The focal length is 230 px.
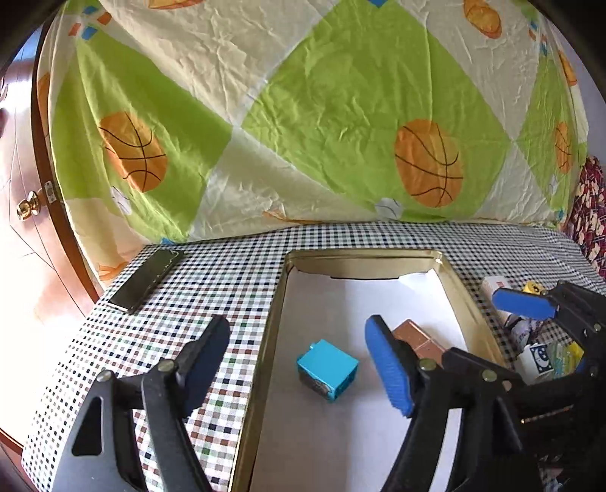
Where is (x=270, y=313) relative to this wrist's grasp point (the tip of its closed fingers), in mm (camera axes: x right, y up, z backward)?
(-23, -14, -70)

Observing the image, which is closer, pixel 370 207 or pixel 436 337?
pixel 436 337

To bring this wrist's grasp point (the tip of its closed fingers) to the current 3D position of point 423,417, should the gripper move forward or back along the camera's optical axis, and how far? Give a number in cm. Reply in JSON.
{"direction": "back", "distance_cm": 8.2}

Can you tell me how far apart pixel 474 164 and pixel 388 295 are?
32.0cm

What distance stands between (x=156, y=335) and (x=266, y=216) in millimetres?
264

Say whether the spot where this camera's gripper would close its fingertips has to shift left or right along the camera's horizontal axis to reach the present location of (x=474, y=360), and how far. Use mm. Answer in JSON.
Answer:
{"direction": "right", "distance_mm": 90}

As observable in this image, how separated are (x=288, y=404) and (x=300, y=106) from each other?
13.95 inches

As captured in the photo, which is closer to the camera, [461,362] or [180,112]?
[461,362]

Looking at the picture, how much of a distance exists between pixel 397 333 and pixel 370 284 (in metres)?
0.10

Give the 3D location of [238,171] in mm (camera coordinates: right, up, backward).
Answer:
(-95, 142, -349)

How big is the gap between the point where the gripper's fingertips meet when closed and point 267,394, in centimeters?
8.8

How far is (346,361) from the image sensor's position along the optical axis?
0.16 meters

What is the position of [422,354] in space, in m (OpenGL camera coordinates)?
(0.109, -0.083, -0.167)

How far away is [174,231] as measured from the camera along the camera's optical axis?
0.38 meters

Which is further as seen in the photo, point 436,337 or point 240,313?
point 240,313

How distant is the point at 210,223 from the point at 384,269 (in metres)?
0.29

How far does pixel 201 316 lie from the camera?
257mm

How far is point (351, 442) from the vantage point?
128mm

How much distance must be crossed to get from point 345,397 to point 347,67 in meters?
0.40

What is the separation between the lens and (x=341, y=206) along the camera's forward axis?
1.298 ft

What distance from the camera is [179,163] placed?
322mm

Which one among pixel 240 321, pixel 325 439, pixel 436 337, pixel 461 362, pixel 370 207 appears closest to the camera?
pixel 461 362

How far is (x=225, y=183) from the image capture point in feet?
1.17

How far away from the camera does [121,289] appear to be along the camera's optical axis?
29.8 cm

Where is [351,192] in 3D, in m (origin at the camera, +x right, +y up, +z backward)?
(0.093, 0.112, -0.370)

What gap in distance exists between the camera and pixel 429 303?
0.24 meters

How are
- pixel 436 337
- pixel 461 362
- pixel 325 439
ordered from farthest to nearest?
1. pixel 436 337
2. pixel 325 439
3. pixel 461 362
